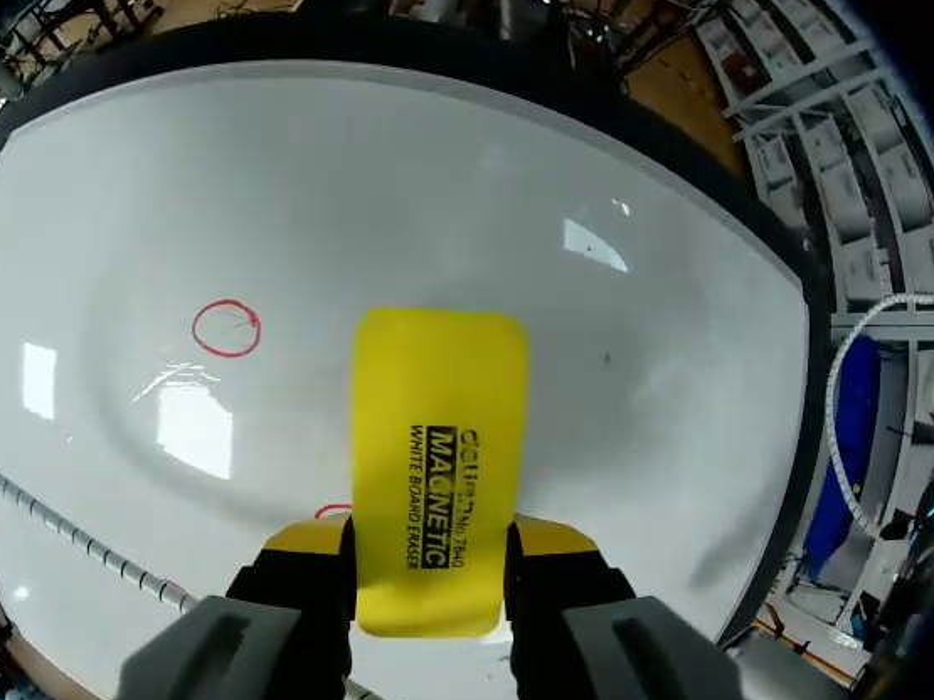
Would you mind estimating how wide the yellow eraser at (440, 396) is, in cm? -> 4.5 cm
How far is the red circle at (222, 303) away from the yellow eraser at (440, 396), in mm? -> 111 mm
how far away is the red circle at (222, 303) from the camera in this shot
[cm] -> 13.7 cm
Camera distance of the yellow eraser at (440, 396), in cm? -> 9.3 cm
